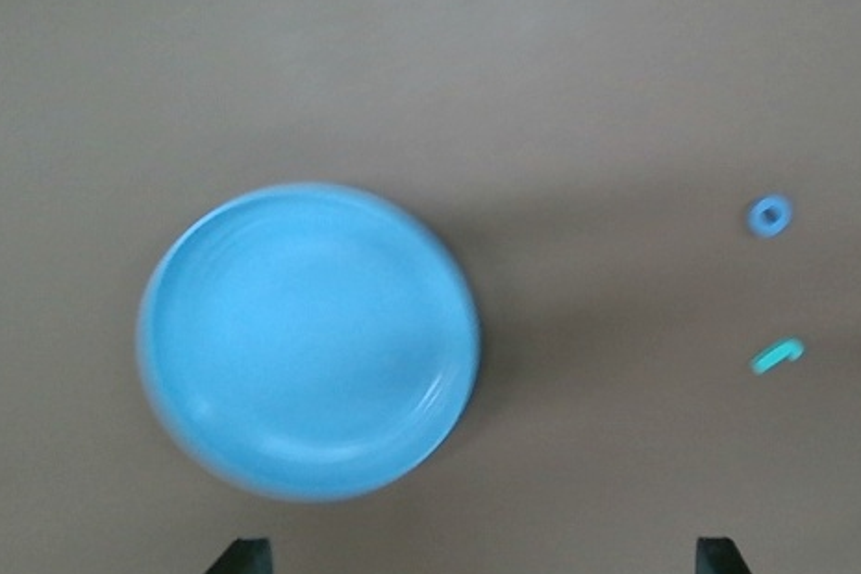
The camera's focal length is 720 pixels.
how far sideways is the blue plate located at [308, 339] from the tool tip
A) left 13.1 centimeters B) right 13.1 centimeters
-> A
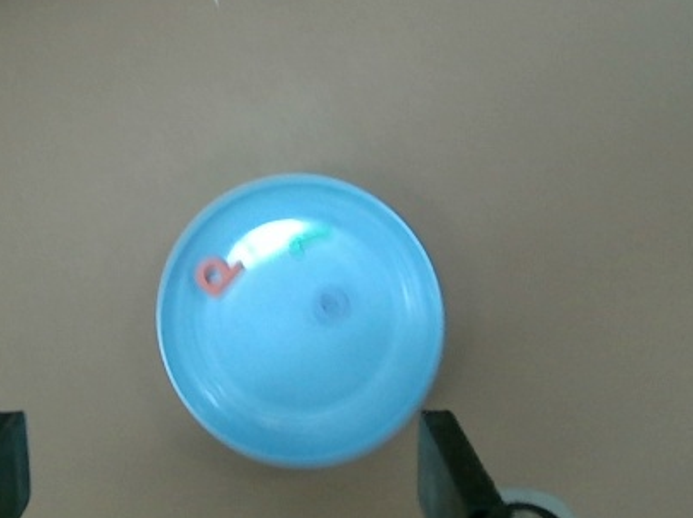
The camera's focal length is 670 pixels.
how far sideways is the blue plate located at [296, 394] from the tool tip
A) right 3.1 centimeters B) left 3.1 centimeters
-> A
